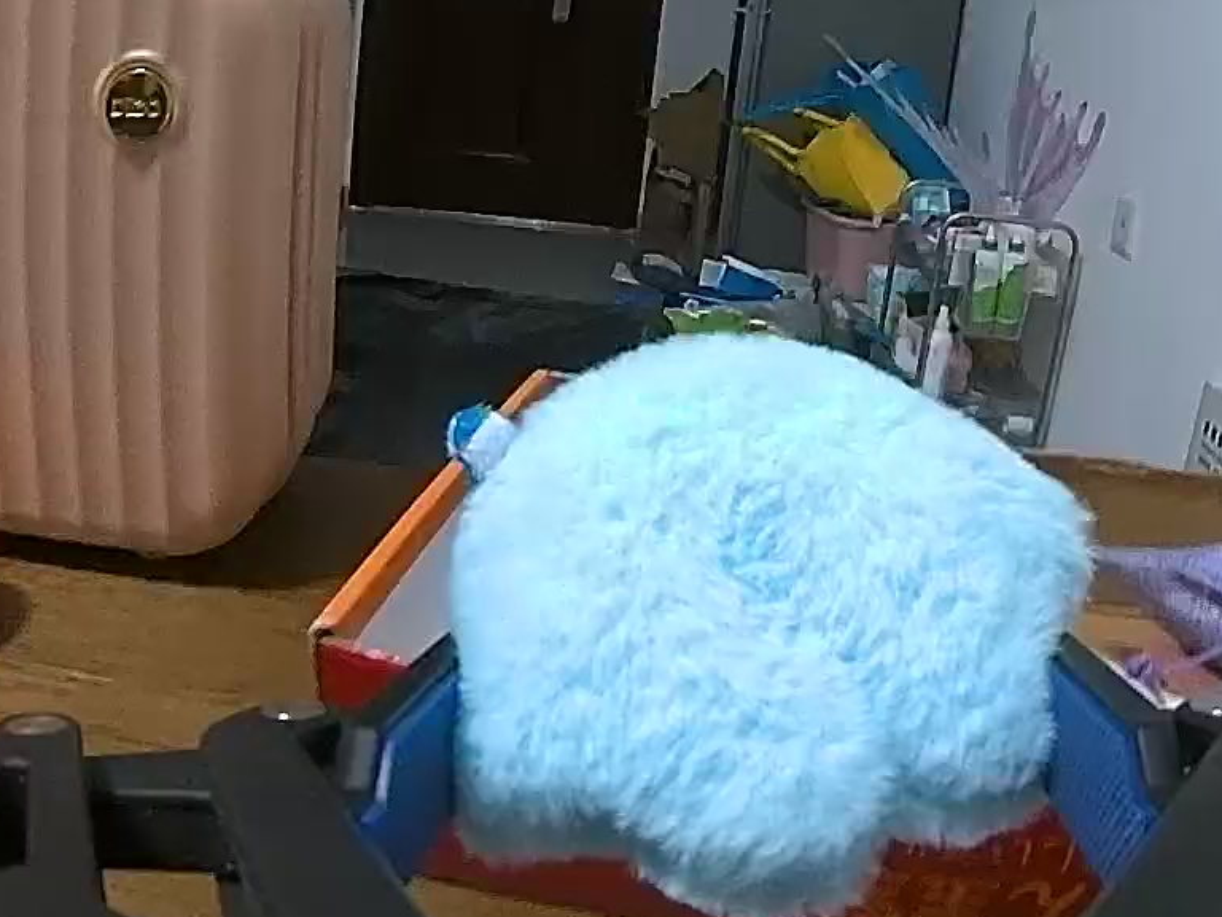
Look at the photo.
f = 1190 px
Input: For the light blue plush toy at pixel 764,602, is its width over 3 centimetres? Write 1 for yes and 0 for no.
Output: 1
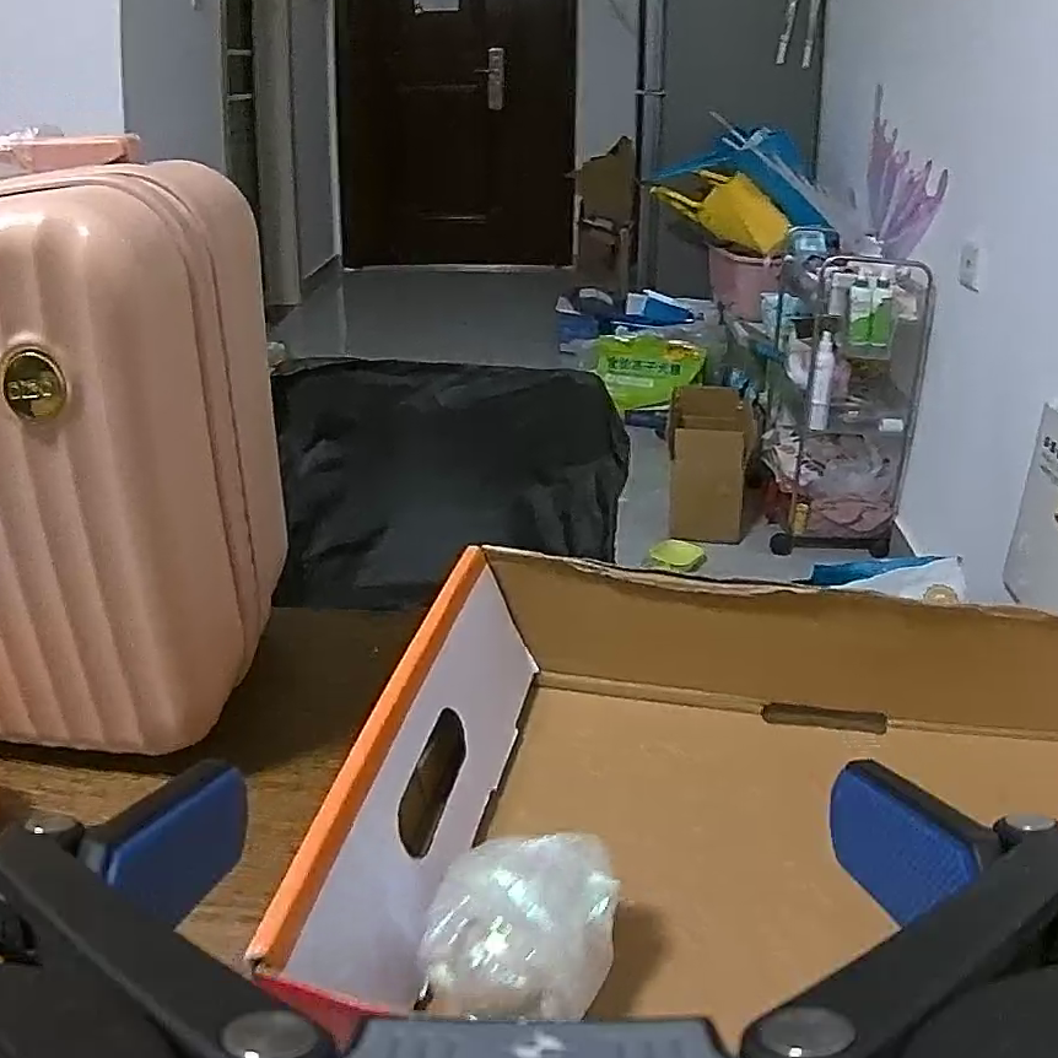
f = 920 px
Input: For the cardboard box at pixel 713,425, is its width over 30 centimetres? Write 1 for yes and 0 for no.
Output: 0
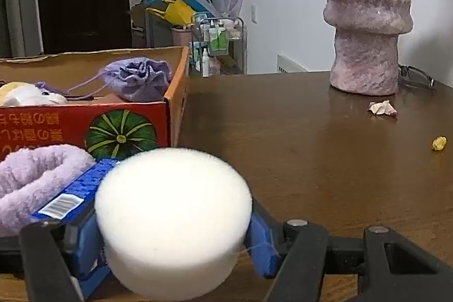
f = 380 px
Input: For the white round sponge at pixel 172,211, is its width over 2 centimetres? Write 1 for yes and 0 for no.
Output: 1
